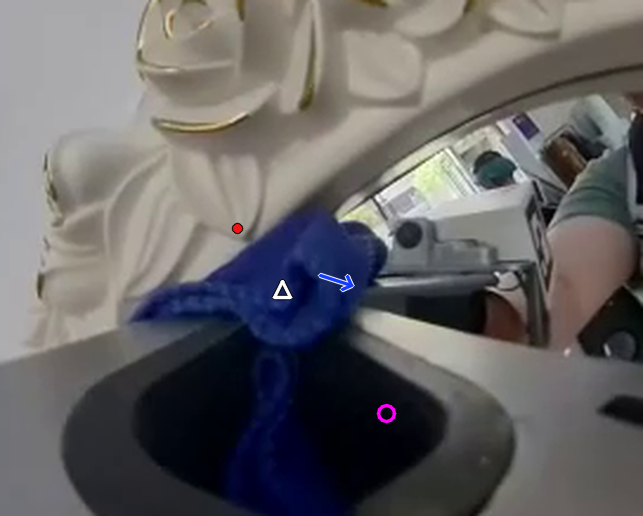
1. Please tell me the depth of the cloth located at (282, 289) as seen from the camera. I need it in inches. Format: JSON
{"estimate_in": 3}
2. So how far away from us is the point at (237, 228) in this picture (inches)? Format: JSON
{"estimate_in": 3}
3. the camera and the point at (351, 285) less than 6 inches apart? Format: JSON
{"estimate": true}
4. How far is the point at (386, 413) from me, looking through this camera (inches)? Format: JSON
{"estimate_in": 3}
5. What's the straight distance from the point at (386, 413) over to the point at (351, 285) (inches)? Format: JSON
{"estimate_in": 1}
